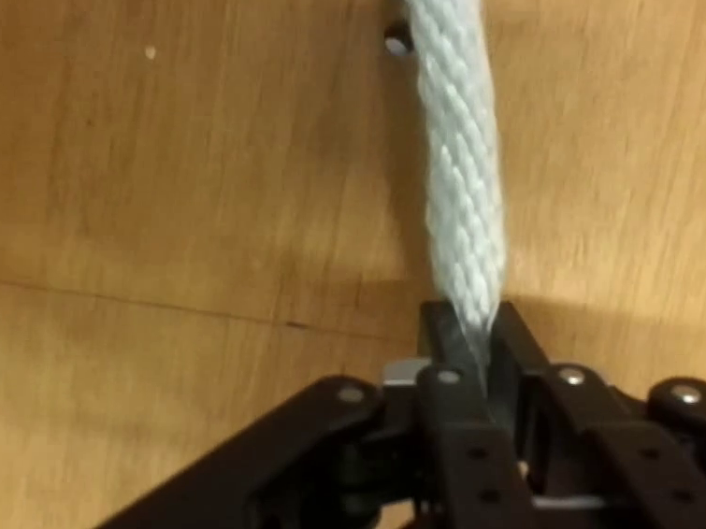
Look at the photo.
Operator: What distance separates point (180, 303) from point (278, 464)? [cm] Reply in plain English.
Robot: I get 9.2cm.
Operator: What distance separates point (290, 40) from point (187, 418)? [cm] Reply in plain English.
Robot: I get 10.4cm.
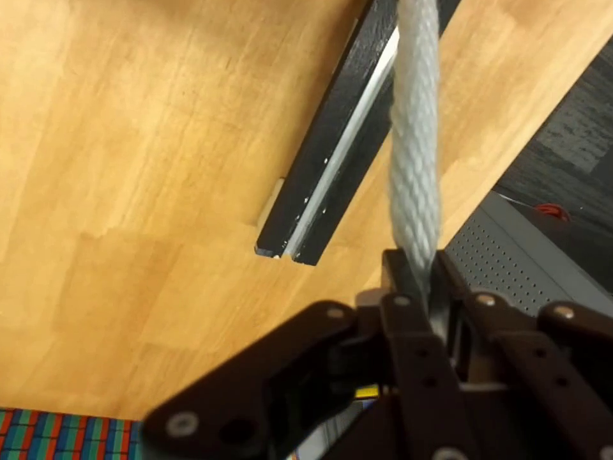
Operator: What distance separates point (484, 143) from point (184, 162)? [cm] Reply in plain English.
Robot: I get 32.4cm.
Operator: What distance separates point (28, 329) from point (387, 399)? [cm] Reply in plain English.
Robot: I get 54.7cm.
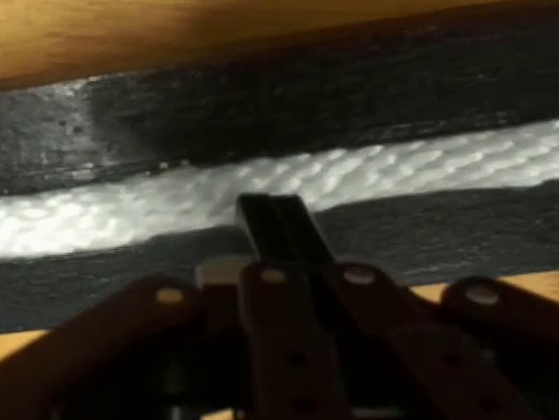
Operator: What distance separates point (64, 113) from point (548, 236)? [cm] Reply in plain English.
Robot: I get 12.2cm.
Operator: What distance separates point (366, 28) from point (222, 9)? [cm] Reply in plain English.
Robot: I get 5.7cm.
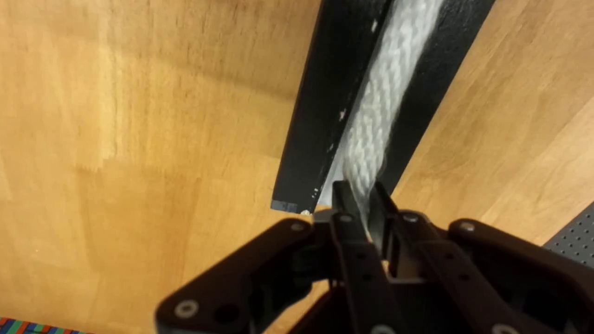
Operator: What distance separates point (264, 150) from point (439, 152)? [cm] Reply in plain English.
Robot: I get 12.8cm.
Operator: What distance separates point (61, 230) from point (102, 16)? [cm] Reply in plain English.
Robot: I get 21.3cm.
